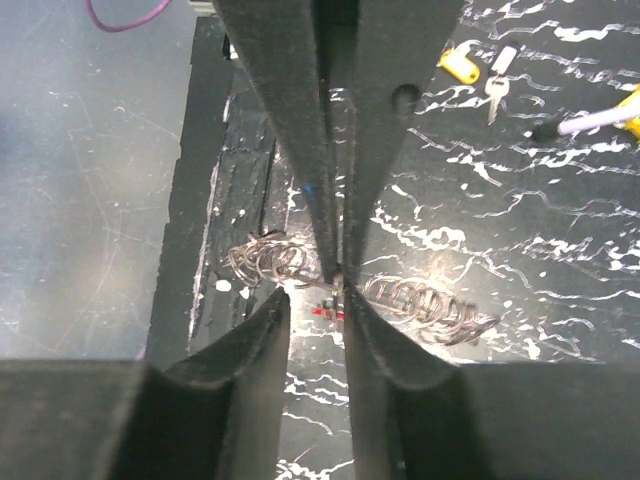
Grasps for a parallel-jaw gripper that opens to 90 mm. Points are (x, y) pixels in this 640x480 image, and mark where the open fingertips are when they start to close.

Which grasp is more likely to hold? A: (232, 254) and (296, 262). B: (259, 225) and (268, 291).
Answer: B

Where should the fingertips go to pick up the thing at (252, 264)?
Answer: [[251, 228], [275, 286]]

